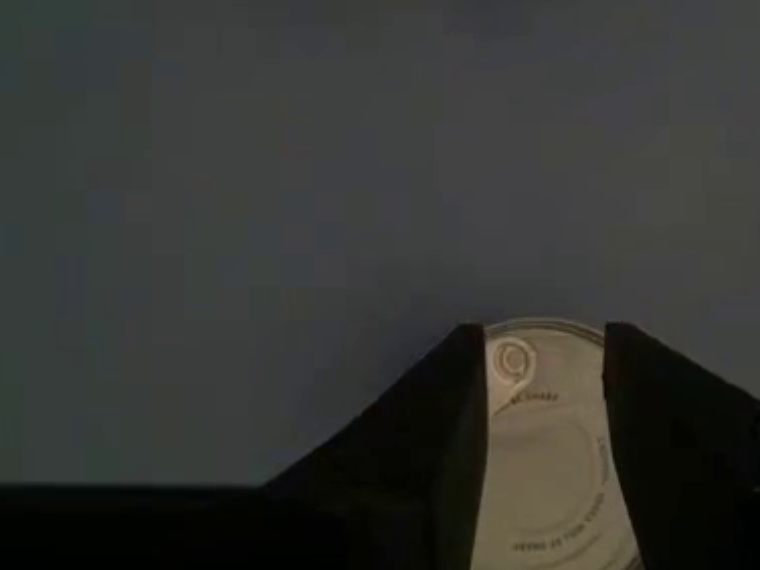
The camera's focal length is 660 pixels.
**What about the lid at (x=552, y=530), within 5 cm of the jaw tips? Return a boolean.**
False

